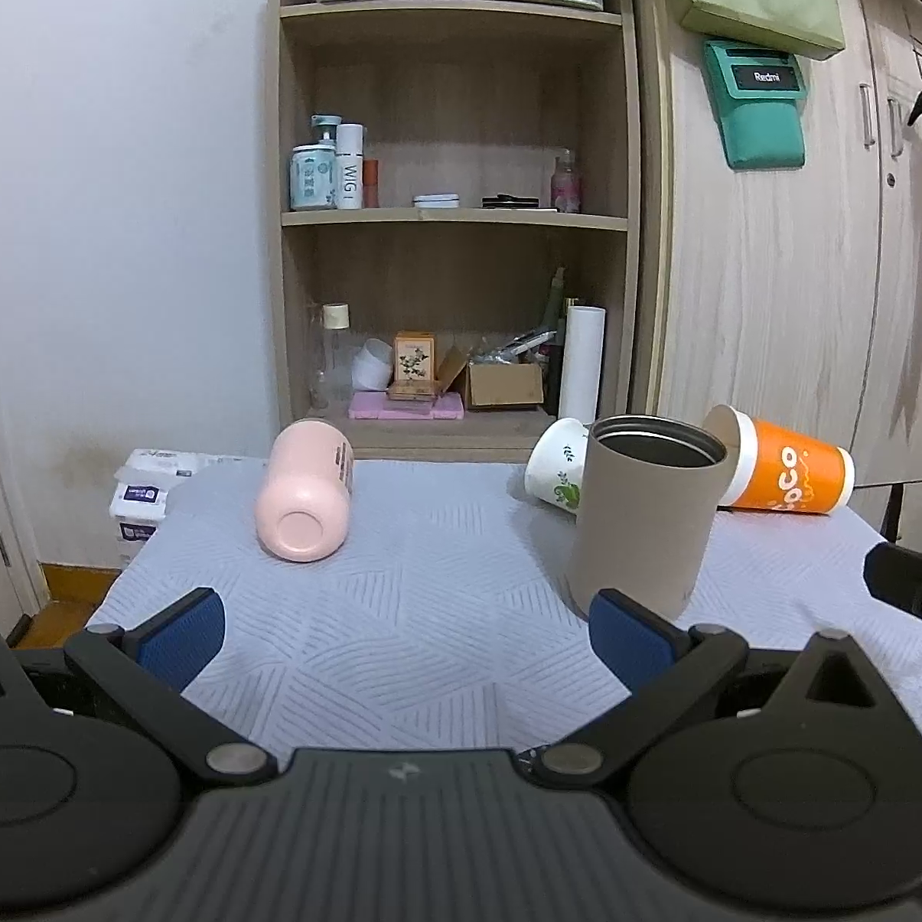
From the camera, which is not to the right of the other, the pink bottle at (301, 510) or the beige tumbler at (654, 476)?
The pink bottle.
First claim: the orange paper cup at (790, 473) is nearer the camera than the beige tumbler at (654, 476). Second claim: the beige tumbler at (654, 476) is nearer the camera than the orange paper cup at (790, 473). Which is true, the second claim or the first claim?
The second claim.
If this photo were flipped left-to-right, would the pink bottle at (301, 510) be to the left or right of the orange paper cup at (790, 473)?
Right.
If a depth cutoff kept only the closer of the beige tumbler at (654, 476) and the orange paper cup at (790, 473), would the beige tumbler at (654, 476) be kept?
Yes.
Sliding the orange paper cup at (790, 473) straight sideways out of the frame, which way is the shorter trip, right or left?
Right.
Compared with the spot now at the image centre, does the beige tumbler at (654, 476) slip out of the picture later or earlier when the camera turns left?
Earlier.
